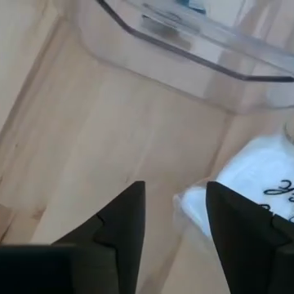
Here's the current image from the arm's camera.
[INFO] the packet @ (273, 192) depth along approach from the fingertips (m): 0.047
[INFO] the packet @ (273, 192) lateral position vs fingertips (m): 0.064 to the right
